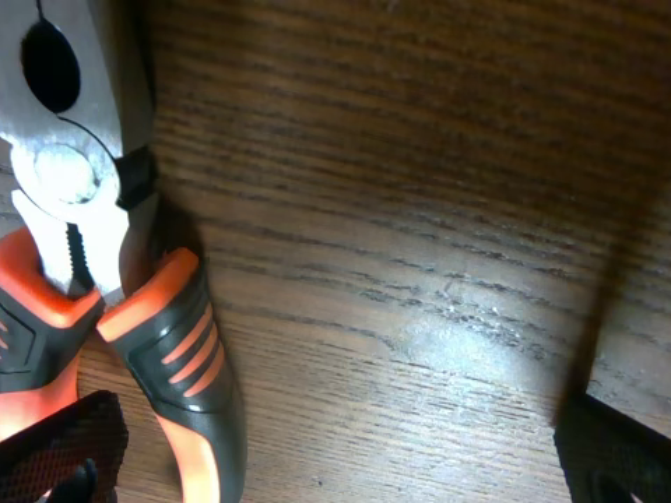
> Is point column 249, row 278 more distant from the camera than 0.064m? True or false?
True.
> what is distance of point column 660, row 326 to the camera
0.084m.
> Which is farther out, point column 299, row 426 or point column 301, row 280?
Point column 299, row 426.
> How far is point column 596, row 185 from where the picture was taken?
0.072m.
